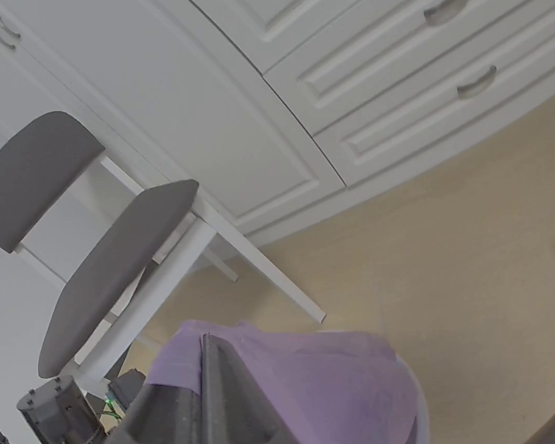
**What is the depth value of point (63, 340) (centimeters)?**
27.6cm

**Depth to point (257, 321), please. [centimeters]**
73.2cm

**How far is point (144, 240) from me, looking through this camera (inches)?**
13.3in

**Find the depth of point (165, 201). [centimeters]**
39.6cm

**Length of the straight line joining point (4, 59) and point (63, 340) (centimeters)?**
81.9cm

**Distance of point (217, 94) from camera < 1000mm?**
yep

